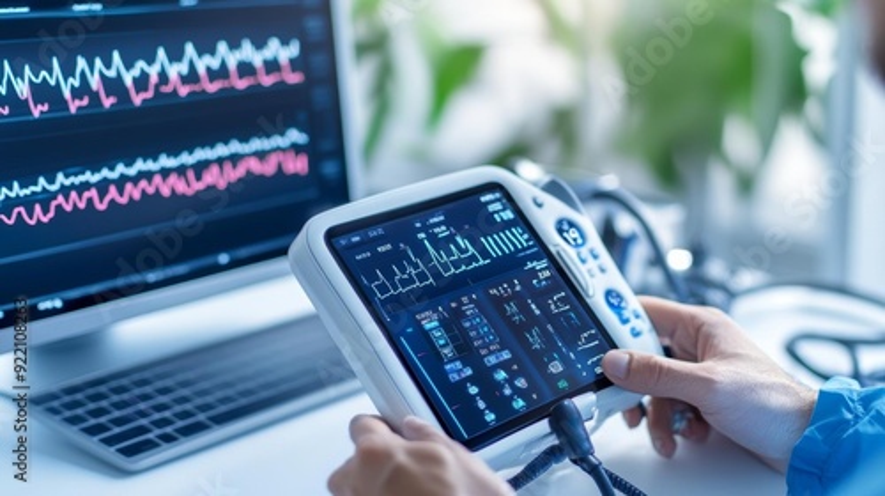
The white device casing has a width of 20.6 centimeters.
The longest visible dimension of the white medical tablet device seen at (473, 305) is 22.9 centimeters.
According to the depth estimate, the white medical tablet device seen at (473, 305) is 96.8 centimeters from the camera.
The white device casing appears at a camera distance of 91.4 centimeters.
